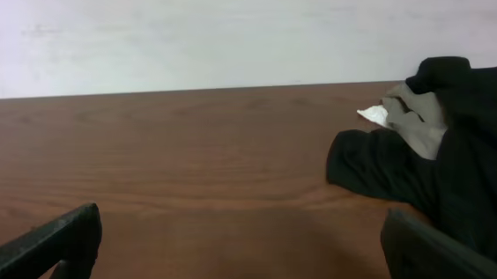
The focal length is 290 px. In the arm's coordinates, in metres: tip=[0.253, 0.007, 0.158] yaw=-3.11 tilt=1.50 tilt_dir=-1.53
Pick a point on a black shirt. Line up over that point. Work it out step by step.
Black shirt: at (473, 161)
Spot straight below the gripper: below the image
Error right in the image ≈ 0.217 m
Error up in the image ≈ 0.164 m
Image right, in the arm's axes = (cos(yaw), sin(yaw)) = (cos(-3.11), sin(-3.11)) = (-1.000, -0.032)
Image up, in the arm's axes = (-sin(yaw), cos(yaw)) = (0.032, -1.000)
Move = error right × image right + error up × image up = 0.217 × (-1.000, -0.032) + 0.164 × (0.032, -1.000) = (-0.212, -0.171) m
New position = tip + move = (0.253, 0.007) + (-0.212, -0.171) = (0.041, -0.164) m
Distance to move = √((-0.212)² + (-0.171)²) = 0.272 m
Already lined up (within 0.02 m)? 0.272 ≥ 0.02, so no
